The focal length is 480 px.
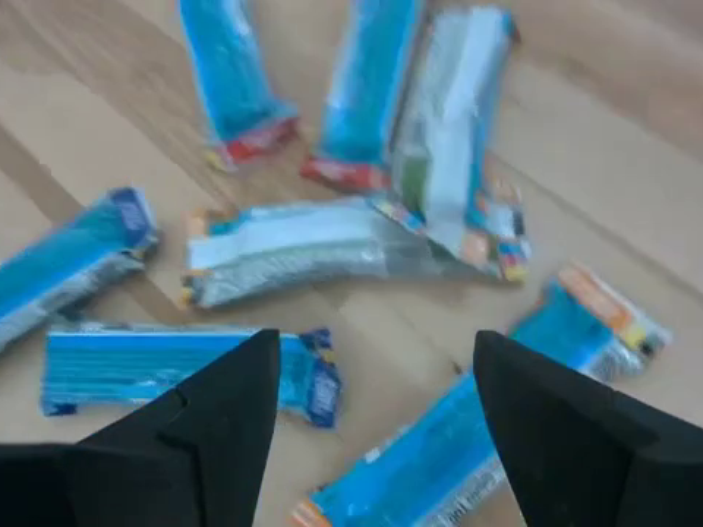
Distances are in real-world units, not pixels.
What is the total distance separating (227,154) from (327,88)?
55mm

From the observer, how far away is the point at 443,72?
0.612 feet

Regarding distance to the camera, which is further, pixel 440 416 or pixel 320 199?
pixel 320 199

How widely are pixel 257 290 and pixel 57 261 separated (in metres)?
0.087

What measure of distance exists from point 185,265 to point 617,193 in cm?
17.5

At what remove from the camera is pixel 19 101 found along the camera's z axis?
241mm

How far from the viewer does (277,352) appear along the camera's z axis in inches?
4.11

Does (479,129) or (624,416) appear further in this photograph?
(479,129)

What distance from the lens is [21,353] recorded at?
19.8 centimetres

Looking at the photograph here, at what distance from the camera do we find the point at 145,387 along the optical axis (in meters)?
0.168

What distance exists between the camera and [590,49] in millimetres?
204

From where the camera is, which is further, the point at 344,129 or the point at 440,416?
the point at 344,129

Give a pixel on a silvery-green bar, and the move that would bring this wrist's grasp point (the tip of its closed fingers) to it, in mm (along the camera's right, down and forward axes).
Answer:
[305, 251], offset (-24, -24, 65)

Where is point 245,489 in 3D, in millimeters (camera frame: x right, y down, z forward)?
(-18, 38, 79)

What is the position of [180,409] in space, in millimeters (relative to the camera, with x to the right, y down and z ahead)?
(-24, 21, 66)

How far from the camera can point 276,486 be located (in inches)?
6.63

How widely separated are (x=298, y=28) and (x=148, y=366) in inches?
6.68

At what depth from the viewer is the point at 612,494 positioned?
0.063m
